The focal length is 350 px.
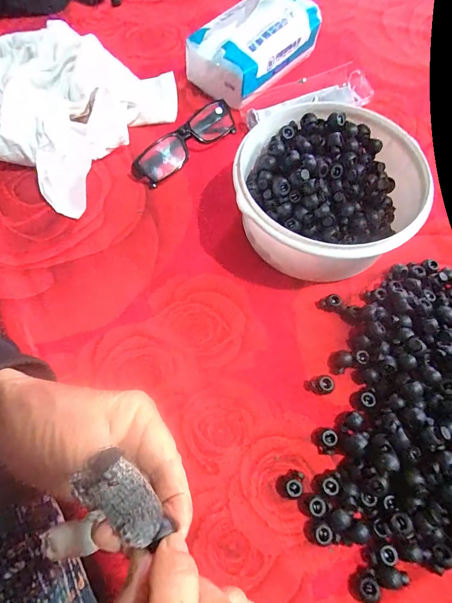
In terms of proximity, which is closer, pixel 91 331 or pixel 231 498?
pixel 231 498

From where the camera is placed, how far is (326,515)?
253mm

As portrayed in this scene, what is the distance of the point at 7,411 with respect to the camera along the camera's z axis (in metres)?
0.19

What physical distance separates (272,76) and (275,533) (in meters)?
0.48

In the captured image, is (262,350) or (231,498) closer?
(231,498)

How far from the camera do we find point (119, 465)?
175 millimetres

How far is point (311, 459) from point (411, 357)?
0.11m

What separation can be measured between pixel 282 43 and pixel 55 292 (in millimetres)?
386

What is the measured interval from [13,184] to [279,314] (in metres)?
0.31

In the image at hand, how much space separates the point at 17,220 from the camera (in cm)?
35.5

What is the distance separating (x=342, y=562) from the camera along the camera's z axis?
9.68 inches

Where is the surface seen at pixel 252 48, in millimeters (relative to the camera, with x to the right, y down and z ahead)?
(30, -292, 405)

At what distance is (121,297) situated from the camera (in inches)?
12.85

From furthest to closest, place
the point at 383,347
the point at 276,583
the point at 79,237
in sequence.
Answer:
the point at 79,237, the point at 383,347, the point at 276,583

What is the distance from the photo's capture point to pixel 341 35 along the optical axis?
504 millimetres

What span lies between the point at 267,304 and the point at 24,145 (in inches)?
11.71

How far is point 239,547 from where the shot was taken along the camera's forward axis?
246mm

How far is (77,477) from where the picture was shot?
0.17m

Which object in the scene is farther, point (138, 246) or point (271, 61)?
point (271, 61)

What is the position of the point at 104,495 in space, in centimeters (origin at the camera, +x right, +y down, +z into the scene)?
(-5.8, 9.2, 16.6)

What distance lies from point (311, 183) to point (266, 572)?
304mm

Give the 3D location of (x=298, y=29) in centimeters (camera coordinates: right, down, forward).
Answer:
(8.9, -33.2, 42.8)

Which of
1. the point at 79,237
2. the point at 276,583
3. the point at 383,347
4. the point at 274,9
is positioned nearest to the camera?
the point at 276,583
